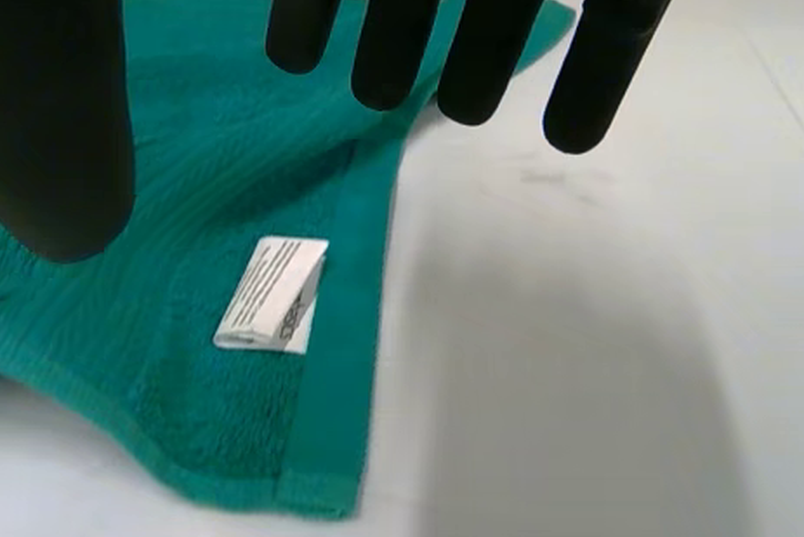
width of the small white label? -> 2.5 cm.
